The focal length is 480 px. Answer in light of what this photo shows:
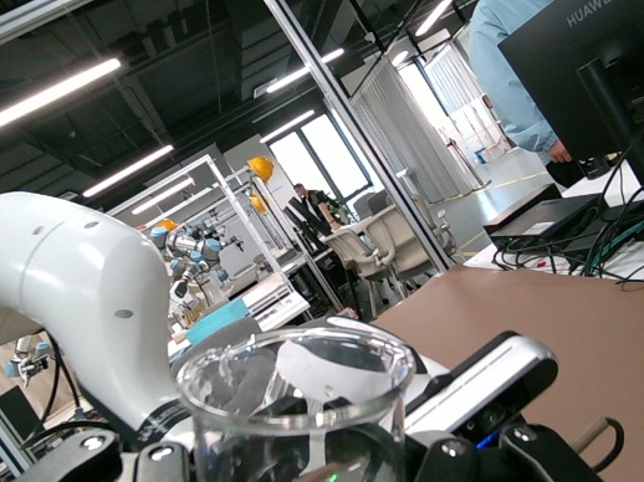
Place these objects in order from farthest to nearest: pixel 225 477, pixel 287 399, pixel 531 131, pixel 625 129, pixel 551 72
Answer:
pixel 531 131, pixel 551 72, pixel 625 129, pixel 287 399, pixel 225 477

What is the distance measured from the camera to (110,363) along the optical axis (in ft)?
1.192

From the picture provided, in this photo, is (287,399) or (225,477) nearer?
(225,477)

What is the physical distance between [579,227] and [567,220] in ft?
0.129

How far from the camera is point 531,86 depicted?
1.000 m

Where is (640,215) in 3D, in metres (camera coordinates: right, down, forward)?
(0.550, -0.044, 0.791)

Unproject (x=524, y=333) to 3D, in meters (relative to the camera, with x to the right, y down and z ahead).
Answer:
(0.332, 0.152, 0.773)

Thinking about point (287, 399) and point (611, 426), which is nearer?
point (287, 399)

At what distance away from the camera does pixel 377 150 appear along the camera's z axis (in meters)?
1.342

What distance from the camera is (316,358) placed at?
14.5 centimetres

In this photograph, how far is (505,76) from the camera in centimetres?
145.6

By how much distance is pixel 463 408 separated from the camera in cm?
20.1

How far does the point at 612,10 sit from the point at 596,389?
0.598 metres

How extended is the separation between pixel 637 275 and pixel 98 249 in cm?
77.2

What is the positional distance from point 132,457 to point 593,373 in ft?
2.018

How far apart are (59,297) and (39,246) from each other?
0.047m

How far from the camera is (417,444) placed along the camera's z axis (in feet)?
0.386

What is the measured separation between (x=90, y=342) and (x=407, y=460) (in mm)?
315

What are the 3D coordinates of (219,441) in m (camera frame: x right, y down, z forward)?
(-0.022, 0.042, 0.104)

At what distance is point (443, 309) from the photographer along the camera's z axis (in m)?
1.094

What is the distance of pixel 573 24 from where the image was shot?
2.662 feet

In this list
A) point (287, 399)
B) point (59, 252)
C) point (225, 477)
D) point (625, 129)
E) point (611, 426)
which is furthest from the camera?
point (625, 129)

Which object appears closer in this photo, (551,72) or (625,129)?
(625,129)
